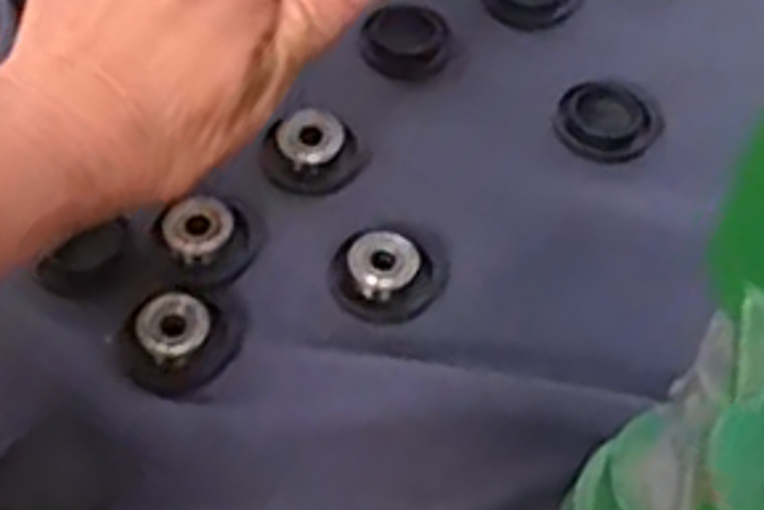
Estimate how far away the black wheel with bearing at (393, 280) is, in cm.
45.9
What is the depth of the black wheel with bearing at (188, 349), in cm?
43.8
